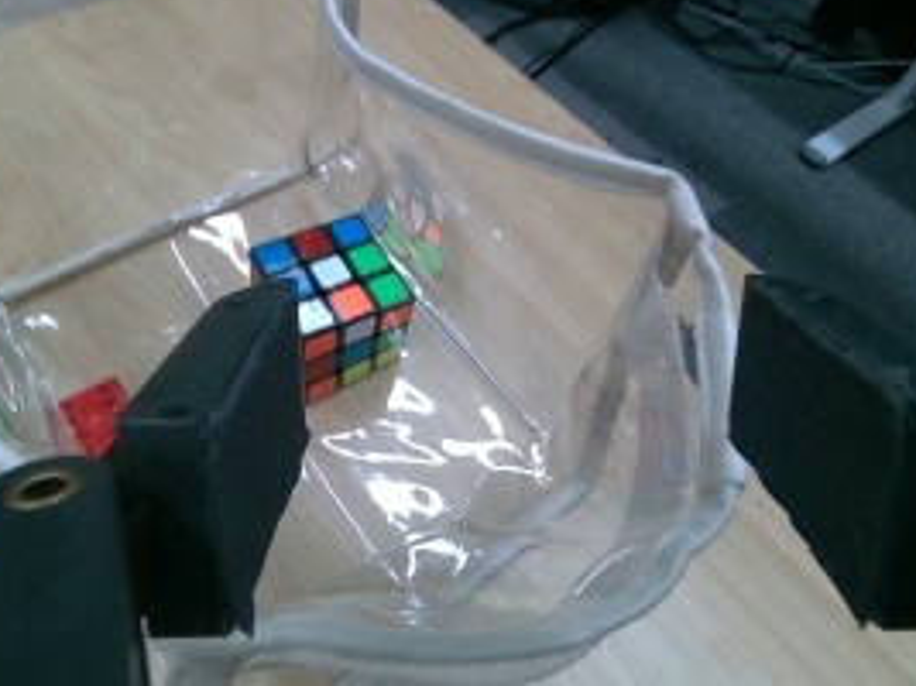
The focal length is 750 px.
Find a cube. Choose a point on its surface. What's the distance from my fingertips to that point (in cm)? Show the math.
Where the fingertips would meet: pixel (514, 318), depth: about 11.2 cm
Cube: pixel (358, 300), depth: about 32.6 cm
Ahead = object depth - fingertip depth = 32.6 - 11.2 = 21.4 cm
Right of the fingertips: about -5.1 cm
Down from the fingertips: about 0.4 cm
Total distance = sqrt(ahead^2 + right^2 + down^2) = sqrt(21.4^2 + (-5.1)^2 + 0.4^2) = 22.0 cm
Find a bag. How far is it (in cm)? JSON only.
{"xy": [121, 84], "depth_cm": 46.0}
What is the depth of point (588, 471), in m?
0.352
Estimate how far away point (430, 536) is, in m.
0.326
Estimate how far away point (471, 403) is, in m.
0.371
